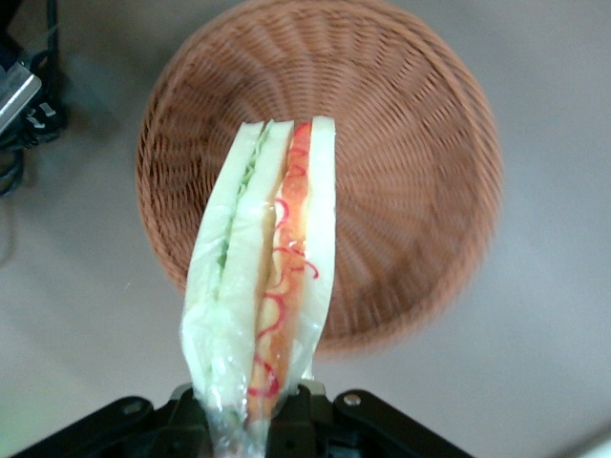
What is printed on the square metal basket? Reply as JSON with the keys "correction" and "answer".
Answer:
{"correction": "The basket is round and woven, not square and metal.", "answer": "No printing is visible on it."}
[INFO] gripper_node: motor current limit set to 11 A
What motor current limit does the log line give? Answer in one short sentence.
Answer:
The motor current limit is 11 A.
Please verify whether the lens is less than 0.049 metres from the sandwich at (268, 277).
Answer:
no
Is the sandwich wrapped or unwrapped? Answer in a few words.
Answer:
Wrapped in clear plastic
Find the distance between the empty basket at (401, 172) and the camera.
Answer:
0.325 metres
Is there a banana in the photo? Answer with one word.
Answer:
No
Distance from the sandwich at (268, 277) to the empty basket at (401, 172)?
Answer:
0.234 metres
